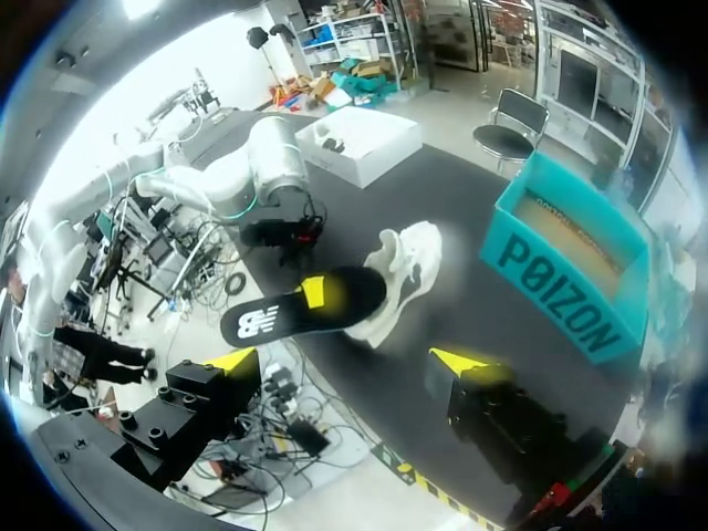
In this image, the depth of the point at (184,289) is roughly 1703 mm.
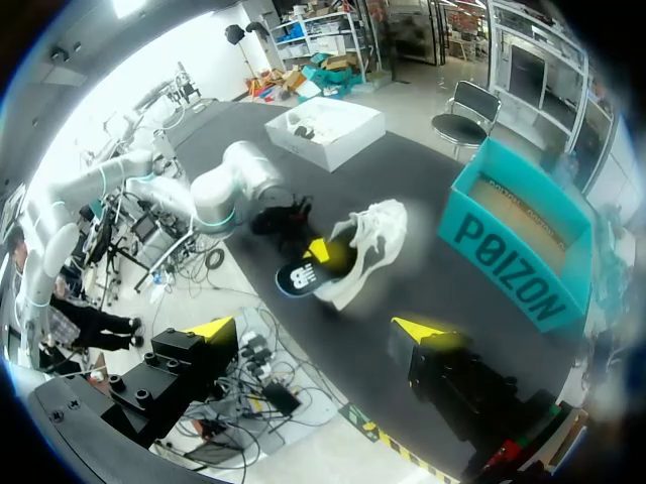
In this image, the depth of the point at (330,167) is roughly 633 mm.
